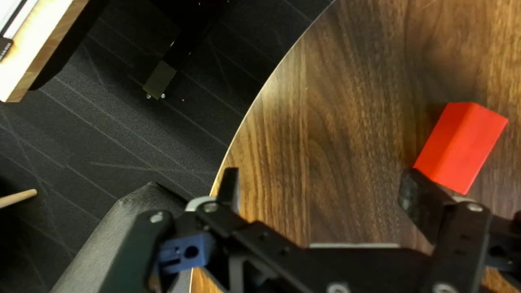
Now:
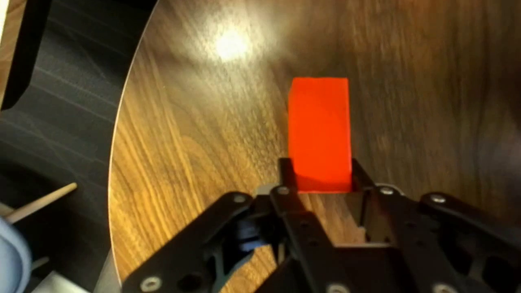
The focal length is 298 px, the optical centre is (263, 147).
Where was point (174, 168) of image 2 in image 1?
[291, 171]
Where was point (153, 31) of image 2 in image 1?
[312, 35]
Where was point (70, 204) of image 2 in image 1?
[20, 213]
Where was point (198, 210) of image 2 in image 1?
[303, 218]
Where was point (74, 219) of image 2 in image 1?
[22, 230]
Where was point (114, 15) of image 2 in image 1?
[129, 26]
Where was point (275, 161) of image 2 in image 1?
[393, 179]
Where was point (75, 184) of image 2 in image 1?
[35, 191]
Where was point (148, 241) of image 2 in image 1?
hidden
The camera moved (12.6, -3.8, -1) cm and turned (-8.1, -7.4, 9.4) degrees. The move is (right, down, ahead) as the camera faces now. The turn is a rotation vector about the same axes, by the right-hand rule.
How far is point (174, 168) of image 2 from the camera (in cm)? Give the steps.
Same point in image 1: (291, 171)
Lens distortion: small
With the camera's turn undone = (291, 171) rotated by (8.1, 7.4, -9.4) degrees = (331, 121)
Parallax in x = 331 − 174 = 157 px
Pixels from centre = 331 − 263 = 68 px
Depth = (focal length × move right − pixels from centre × move ahead) ÷ parallax = (298 × 12.6 − 68 × (-1)) ÷ 157 = (3754.8 − (-68)) ÷ 157 = 3822.8 ÷ 157 = 24.3 cm
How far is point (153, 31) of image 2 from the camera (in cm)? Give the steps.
Same point in image 1: (312, 35)
Lens distortion: small
With the camera's turn undone = (312, 35) rotated by (8.1, 7.4, -9.4) degrees = (333, -31)
Parallax in x = 333 − 153 = 180 px
Pixels from centre = 333 − 263 = 70 px
Depth = (focal length × move right − pixels from centre × move ahead) ÷ parallax = (298 × 12.6 − 70 × (-1)) ÷ 180 = (3754.8 − (-70)) ÷ 180 = 3824.8 ÷ 180 = 21.2 cm
